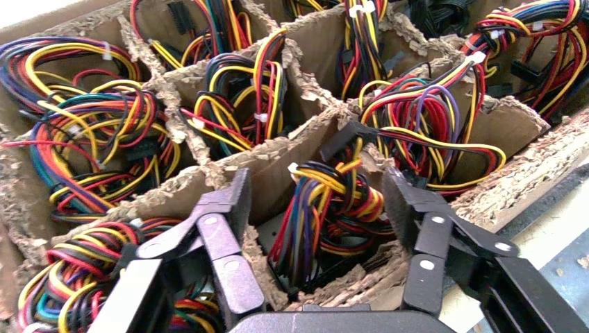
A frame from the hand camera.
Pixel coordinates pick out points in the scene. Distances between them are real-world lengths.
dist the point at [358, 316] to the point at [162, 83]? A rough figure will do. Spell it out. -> two hundred twenty-five millimetres
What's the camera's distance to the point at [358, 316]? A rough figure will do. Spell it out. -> sixty-five millimetres
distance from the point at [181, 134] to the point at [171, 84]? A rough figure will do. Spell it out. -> forty-six millimetres
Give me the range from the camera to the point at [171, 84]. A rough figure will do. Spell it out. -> two hundred thirty-five millimetres
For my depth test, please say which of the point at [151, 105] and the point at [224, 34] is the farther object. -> the point at [224, 34]
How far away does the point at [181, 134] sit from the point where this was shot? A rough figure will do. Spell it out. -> two hundred nineteen millimetres
